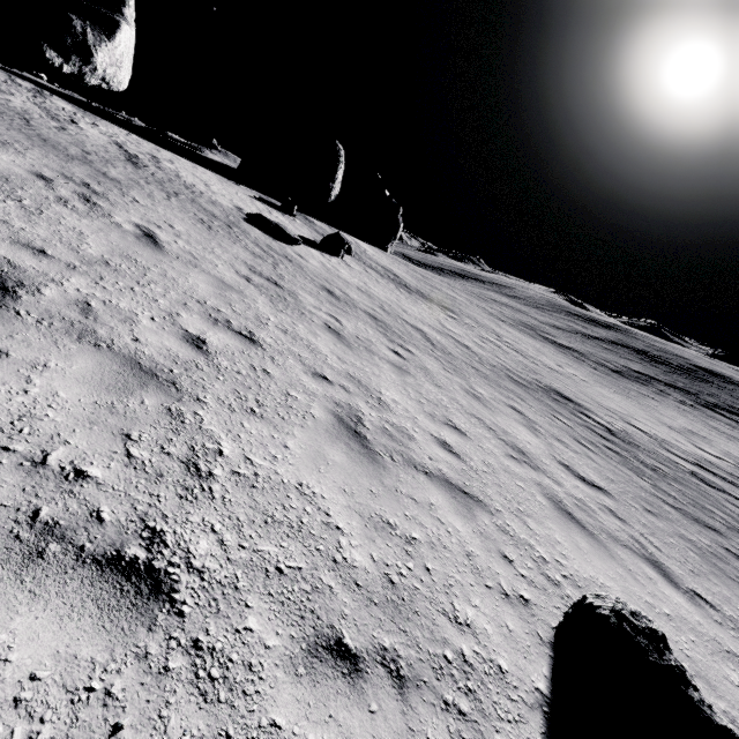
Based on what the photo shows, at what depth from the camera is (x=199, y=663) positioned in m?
2.01

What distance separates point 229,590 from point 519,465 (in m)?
6.11

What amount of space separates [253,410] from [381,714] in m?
2.97

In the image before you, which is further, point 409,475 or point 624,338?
point 624,338

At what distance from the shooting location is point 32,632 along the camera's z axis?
1.78 metres

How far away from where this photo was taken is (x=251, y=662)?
7.04 feet

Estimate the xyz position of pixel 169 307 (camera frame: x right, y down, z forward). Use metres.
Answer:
(-2.93, -0.90, 5.40)

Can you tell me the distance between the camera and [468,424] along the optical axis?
7.80 m

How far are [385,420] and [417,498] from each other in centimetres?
164

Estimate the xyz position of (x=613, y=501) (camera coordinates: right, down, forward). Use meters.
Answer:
(5.34, 2.89, 8.09)

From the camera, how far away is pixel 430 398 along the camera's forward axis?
7.99 m

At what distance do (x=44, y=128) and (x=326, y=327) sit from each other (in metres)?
10.6

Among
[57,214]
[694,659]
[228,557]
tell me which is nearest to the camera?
[228,557]

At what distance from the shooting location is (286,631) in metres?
2.40

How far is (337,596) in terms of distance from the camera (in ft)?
9.19

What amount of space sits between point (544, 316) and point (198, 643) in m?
57.4

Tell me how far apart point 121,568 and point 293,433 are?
224 cm

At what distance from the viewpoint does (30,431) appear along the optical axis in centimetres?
265

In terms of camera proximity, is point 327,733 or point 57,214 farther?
point 57,214

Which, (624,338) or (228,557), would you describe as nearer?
(228,557)

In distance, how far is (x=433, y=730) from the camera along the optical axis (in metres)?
2.33

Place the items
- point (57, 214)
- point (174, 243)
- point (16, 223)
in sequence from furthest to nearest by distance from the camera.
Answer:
1. point (174, 243)
2. point (57, 214)
3. point (16, 223)

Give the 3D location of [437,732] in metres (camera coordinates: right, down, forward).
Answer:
(0.43, 2.29, 2.33)
